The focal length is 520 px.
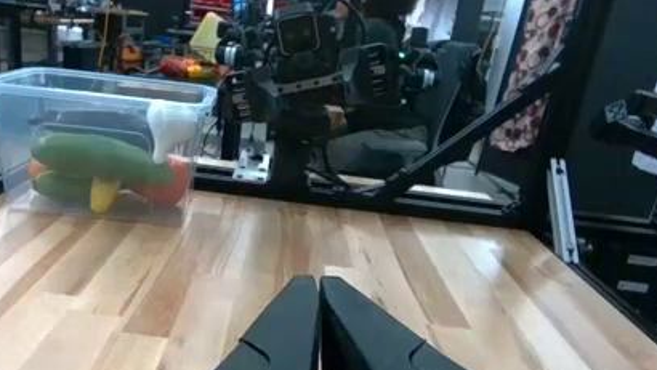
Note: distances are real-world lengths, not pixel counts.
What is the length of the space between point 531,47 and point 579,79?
16.412ft

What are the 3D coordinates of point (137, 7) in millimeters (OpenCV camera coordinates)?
(-1738, -1609, 4613)

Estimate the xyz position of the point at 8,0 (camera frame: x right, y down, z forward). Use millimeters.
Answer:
(-2670, -1545, 4132)

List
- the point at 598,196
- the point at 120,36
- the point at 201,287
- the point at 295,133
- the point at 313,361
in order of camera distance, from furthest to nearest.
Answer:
the point at 120,36 → the point at 598,196 → the point at 295,133 → the point at 201,287 → the point at 313,361

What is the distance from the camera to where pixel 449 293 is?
56.3 cm

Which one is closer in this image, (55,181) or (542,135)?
(55,181)

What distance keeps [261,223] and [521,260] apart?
13.37 inches

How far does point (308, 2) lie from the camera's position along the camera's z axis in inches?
23.42

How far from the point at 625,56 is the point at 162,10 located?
3.611 m

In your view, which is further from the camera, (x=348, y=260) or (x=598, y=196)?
(x=598, y=196)

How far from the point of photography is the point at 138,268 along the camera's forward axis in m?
0.501

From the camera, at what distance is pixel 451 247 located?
2.293 ft

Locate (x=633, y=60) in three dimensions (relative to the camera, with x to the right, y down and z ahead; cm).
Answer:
(178.6, -73.1, 328.7)

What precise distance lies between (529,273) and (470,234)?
0.120m

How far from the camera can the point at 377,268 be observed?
59.7 cm

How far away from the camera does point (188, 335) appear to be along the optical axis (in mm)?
408

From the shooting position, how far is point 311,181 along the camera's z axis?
0.795 metres

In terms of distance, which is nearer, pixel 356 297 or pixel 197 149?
pixel 356 297

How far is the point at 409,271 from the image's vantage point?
60.2 centimetres

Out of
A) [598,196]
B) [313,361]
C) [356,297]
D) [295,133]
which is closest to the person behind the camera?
[313,361]

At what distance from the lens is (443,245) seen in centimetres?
70.0

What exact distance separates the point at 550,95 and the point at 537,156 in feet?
0.285

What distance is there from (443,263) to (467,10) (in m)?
4.872
